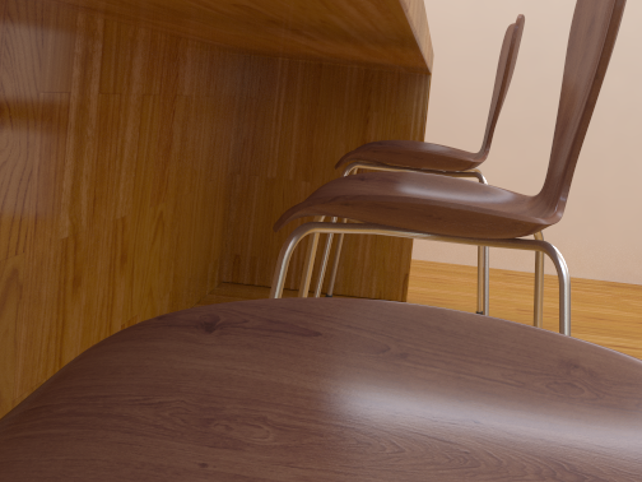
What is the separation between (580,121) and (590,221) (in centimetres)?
234

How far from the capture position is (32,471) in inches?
15.1

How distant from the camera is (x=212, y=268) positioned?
2.64 m

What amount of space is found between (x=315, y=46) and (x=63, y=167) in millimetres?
448

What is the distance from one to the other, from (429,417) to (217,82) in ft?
6.64

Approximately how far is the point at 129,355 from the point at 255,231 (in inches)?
89.5

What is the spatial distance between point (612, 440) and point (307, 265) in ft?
3.45

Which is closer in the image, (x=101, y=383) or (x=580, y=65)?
(x=101, y=383)

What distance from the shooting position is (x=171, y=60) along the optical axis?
2.01 meters

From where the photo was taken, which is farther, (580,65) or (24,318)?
(24,318)

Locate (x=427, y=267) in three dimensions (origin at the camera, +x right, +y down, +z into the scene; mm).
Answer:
(318, 78, 3371)

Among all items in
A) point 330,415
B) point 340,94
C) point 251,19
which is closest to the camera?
point 330,415

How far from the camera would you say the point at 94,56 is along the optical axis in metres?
1.58

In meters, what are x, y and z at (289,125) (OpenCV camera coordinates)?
(-0.07, -0.28, 2.73)

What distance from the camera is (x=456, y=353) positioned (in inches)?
20.3

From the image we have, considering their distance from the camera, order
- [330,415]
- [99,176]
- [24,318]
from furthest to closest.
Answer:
1. [99,176]
2. [24,318]
3. [330,415]

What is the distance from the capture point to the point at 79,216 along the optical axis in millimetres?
1607

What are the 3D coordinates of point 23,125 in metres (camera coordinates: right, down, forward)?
(-0.35, -0.14, 1.35)

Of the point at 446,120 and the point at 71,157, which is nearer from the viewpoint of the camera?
the point at 71,157

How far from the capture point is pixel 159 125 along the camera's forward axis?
199cm

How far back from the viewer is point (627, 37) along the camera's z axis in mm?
3351

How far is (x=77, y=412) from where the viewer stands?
1.45ft

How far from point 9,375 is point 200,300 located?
1.13 metres
